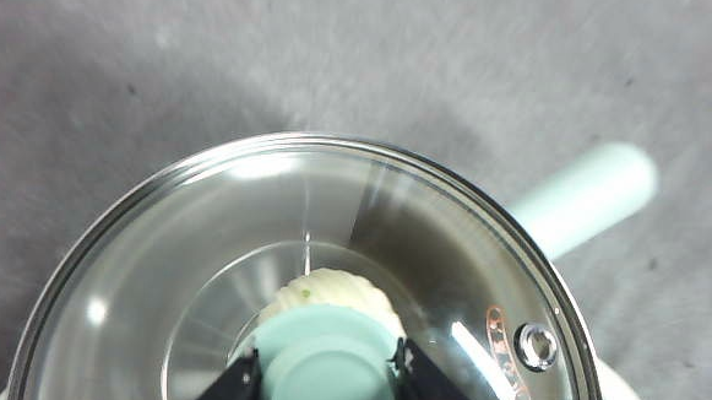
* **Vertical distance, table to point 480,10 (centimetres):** 0.0
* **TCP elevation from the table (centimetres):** 19.1
